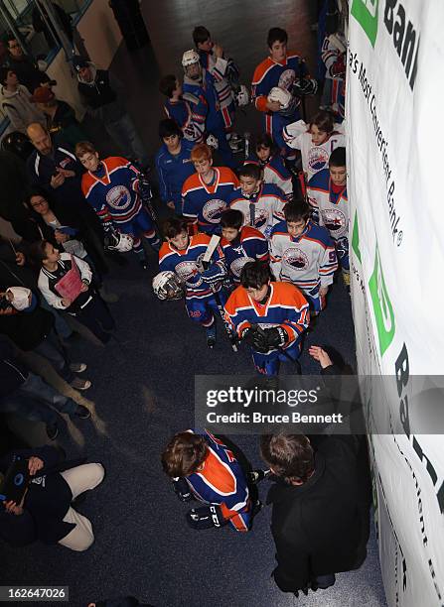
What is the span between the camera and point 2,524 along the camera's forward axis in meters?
2.81

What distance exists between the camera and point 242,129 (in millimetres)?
6730

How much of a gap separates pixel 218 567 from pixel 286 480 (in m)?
1.66

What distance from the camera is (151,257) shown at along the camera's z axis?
17.9ft

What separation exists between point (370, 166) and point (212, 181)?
310cm

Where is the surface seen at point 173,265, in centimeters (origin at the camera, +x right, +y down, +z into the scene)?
(-43, -34, 376)

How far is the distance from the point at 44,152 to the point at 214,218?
211 cm

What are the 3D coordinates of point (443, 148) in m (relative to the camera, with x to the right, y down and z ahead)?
(0.33, -0.23, 0.63)

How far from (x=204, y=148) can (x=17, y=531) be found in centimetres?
343

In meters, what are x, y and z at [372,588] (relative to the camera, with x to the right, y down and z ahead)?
(1.03, 1.96, 2.90)

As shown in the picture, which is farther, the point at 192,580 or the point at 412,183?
the point at 192,580

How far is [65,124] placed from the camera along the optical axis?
5.39 m

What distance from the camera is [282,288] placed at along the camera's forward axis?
3.15 meters

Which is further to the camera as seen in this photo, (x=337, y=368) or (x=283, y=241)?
(x=283, y=241)

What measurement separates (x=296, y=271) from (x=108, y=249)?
7.62ft

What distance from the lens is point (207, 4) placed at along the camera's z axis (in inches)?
416

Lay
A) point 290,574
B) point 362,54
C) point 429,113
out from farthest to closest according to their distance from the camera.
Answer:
point 290,574 > point 362,54 > point 429,113

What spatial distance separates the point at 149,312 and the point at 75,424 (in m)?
1.45

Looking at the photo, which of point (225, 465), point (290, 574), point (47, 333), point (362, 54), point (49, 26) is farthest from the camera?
point (49, 26)

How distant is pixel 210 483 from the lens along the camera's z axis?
2.58 meters

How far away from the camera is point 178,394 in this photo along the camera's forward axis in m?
4.16

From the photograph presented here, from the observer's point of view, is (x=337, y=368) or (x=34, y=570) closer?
(x=337, y=368)

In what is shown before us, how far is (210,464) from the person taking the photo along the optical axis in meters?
2.60
